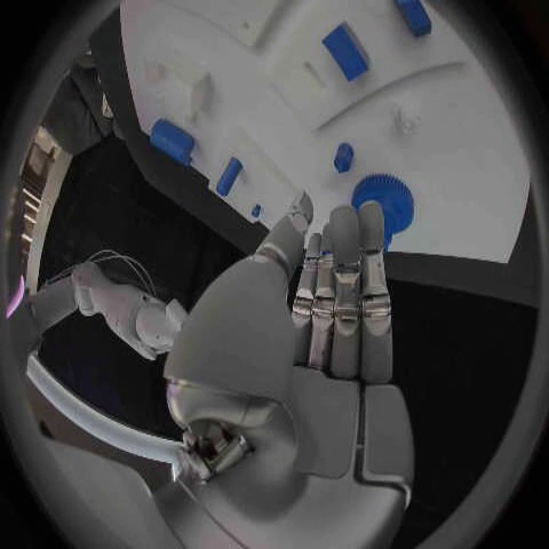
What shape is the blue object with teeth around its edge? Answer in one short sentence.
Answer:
It is round, like a gear.
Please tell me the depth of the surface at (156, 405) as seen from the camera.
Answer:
976 mm.
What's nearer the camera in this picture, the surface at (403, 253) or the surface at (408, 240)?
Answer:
The surface at (408, 240).
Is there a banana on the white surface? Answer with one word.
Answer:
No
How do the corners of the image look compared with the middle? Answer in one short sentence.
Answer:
The corners are dark, while the middle is brighter.
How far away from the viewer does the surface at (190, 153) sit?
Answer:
187 mm.
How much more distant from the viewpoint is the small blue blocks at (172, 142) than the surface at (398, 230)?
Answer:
26 mm.
